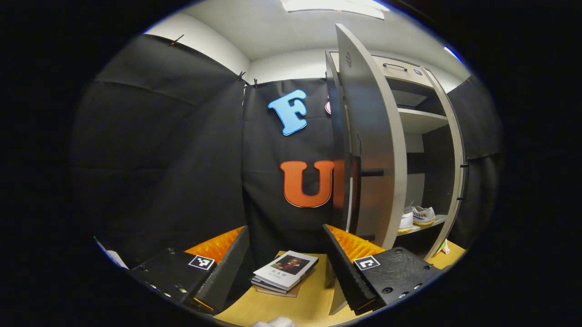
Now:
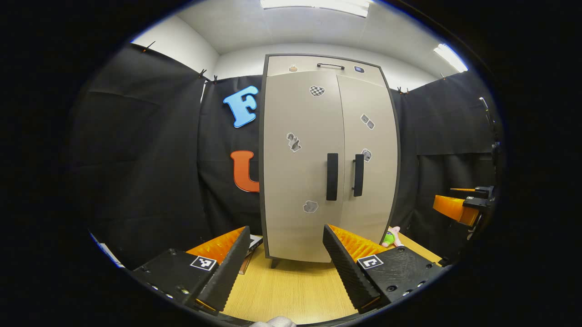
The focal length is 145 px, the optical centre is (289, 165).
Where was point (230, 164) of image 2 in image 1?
[280, 176]
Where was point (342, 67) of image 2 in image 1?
[404, 68]
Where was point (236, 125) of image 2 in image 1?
[285, 133]
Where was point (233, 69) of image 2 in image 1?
[271, 74]
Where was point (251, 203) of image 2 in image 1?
[302, 220]
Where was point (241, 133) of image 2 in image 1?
[291, 141]
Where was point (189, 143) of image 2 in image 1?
[232, 151]
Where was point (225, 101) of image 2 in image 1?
[270, 105]
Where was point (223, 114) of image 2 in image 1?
[269, 120]
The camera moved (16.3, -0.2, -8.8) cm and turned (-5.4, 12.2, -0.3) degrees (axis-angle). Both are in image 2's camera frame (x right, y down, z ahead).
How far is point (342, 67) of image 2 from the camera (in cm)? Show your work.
In image 1: (404, 68)
Lens distortion: too large to triangulate
Depth ≈ 41.6 cm
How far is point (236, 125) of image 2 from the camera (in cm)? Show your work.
In image 1: (285, 133)
Lens distortion: too large to triangulate
Depth ≈ 94.0 cm
